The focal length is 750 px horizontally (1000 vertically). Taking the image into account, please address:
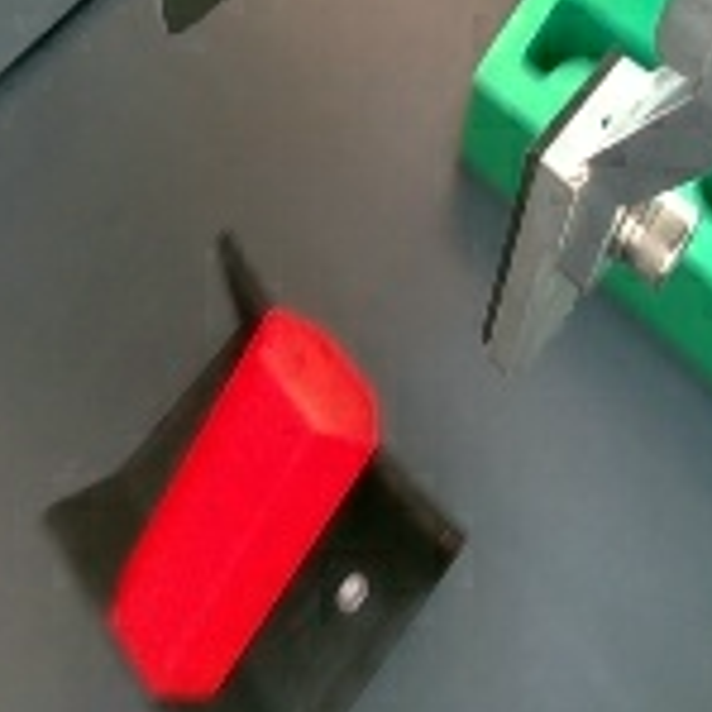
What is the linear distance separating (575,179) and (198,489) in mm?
171

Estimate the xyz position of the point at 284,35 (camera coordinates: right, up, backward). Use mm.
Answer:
(-38, 127, -385)

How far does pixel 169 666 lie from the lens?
0.26m

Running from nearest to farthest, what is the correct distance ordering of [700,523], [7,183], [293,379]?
1. [293,379]
2. [700,523]
3. [7,183]

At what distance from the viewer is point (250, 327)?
1.016 feet

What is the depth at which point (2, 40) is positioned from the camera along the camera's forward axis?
0.37m

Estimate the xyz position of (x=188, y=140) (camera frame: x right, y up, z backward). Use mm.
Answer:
(-85, 82, -368)

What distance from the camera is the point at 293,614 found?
307 mm

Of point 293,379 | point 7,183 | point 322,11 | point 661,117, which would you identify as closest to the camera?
point 661,117

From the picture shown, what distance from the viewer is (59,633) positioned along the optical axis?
308 millimetres

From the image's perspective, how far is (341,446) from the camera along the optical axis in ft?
0.78

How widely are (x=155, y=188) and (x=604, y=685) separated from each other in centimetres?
26.0

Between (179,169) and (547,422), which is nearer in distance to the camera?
(547,422)

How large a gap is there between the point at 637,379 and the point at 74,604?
0.26m

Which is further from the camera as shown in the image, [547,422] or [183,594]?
[547,422]

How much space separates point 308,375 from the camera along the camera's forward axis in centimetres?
24.1

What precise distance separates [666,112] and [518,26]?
0.818 ft

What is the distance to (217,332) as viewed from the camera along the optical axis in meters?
0.34

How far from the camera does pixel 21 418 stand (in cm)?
33.1

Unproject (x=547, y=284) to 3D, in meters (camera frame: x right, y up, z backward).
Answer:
(0.031, 0.009, -0.124)

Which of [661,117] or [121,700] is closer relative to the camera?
[661,117]

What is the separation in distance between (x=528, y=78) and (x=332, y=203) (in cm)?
10.1

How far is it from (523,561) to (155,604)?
152mm
